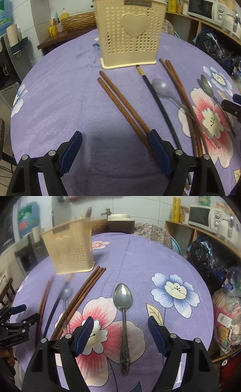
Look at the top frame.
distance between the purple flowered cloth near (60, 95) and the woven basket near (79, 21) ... 28.7 inches
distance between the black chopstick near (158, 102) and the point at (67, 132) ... 5.6 inches
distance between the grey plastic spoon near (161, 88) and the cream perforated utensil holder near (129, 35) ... 4.6 inches
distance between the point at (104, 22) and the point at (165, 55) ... 8.3 inches
